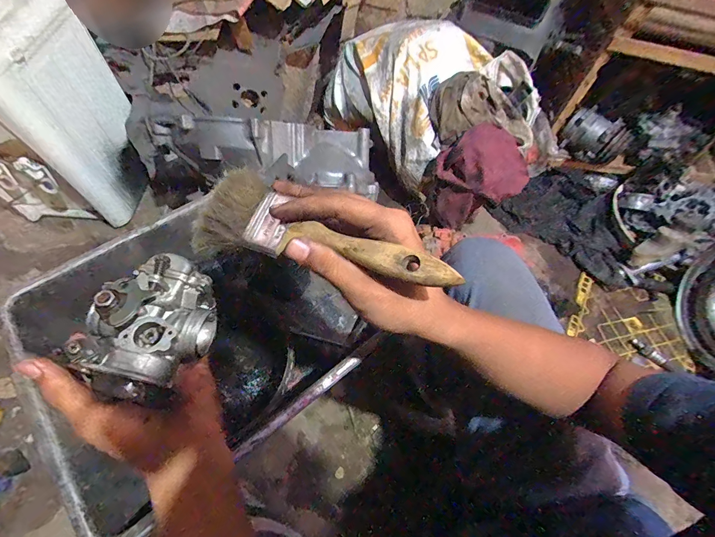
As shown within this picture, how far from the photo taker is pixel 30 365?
207 mm

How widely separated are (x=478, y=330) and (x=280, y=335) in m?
0.30

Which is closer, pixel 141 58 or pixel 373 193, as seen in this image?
pixel 373 193

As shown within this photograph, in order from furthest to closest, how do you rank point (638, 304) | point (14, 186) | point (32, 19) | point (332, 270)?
1. point (638, 304)
2. point (14, 186)
3. point (32, 19)
4. point (332, 270)

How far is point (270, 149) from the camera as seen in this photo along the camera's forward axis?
64.9cm

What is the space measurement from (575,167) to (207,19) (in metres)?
1.19

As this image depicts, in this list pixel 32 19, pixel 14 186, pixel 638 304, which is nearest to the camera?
pixel 32 19

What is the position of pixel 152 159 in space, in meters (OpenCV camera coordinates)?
(-0.596, -0.316, 0.983)

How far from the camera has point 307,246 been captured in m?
0.23

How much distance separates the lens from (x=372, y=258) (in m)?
0.22

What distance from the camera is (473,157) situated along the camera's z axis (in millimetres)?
856

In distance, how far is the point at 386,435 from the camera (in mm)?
766

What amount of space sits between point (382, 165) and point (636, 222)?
81.8 cm

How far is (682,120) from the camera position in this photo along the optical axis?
3.562 ft

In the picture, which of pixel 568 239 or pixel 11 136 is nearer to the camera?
pixel 11 136

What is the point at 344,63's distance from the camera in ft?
3.42

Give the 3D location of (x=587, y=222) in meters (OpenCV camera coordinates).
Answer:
(0.704, -0.141, 1.034)

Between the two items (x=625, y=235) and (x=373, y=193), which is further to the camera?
(x=625, y=235)

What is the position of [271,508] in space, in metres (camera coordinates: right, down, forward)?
(-0.171, 0.480, 0.676)

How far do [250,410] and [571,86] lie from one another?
1.22m

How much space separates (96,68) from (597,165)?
5.000 feet

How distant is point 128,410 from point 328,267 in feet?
0.56

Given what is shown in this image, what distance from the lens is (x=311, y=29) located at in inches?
39.51
